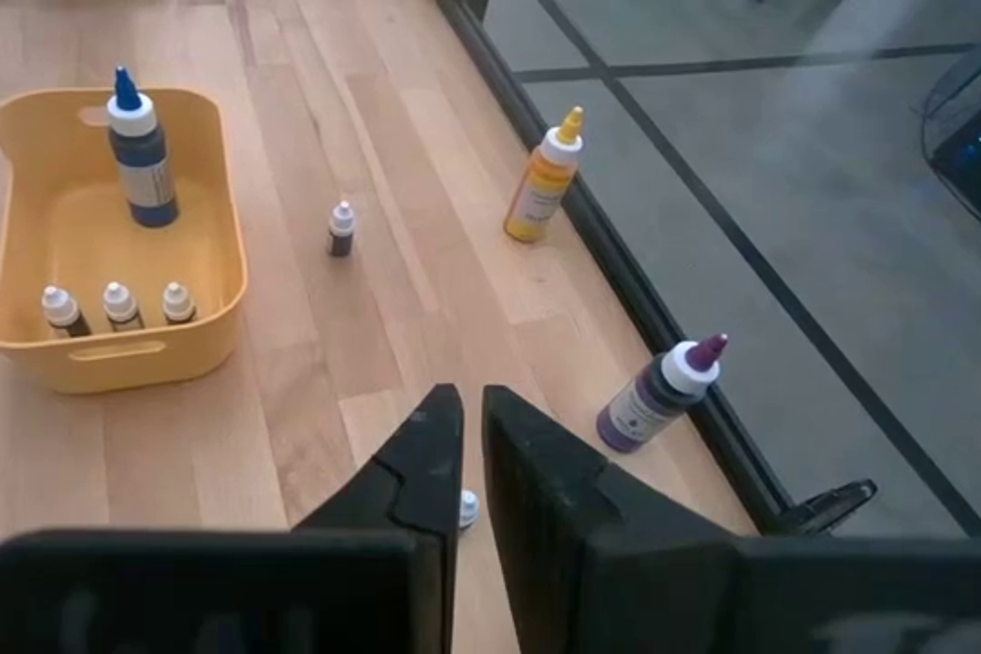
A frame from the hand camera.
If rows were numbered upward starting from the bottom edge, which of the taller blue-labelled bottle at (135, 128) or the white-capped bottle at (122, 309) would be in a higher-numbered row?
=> The taller blue-labelled bottle.
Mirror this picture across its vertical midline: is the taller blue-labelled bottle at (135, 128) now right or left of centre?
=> Right.
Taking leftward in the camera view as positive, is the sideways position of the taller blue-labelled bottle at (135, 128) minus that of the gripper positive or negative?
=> Positive.
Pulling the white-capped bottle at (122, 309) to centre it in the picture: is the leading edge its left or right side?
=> Right.
